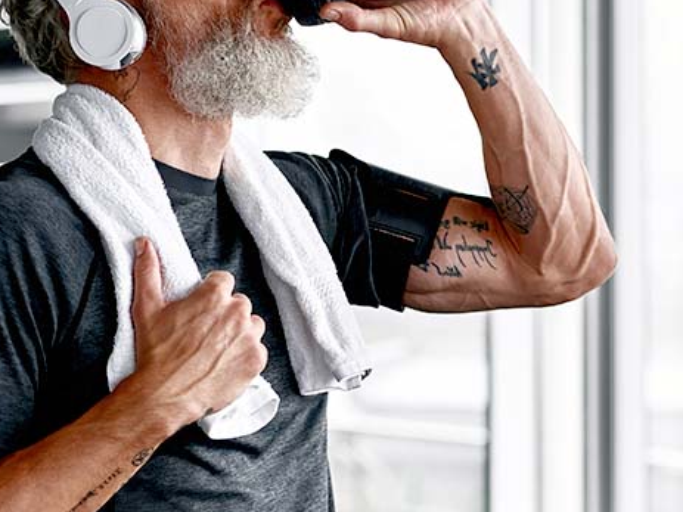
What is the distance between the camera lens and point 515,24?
3354 millimetres

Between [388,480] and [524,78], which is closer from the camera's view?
[524,78]

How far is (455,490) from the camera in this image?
19.3ft

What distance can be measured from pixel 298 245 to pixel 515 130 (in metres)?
0.26

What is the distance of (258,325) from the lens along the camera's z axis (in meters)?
1.26

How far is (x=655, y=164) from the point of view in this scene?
329 cm

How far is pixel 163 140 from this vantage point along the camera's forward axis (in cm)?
146

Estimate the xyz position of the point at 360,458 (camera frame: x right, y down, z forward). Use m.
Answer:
(0.07, 0.68, 5.20)

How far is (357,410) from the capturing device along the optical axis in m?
4.53

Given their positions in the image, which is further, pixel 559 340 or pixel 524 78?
pixel 559 340

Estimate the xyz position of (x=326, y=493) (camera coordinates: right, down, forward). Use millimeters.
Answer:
(-14, 228, 1479)

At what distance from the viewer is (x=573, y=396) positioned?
3.36 m

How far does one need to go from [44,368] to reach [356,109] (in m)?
2.81

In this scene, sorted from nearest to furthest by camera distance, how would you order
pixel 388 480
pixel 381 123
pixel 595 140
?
1. pixel 595 140
2. pixel 381 123
3. pixel 388 480

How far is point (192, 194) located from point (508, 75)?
0.34m

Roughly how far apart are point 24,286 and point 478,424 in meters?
2.83

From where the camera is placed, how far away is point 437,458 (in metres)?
5.28

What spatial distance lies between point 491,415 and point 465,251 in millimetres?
1961

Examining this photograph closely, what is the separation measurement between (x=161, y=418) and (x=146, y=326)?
0.30ft

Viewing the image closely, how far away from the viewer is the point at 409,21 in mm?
1501

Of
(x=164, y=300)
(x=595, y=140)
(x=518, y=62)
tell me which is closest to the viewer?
(x=164, y=300)

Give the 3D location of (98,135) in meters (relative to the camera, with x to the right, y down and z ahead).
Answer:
(-0.21, -0.11, 1.38)

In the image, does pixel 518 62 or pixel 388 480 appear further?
pixel 388 480
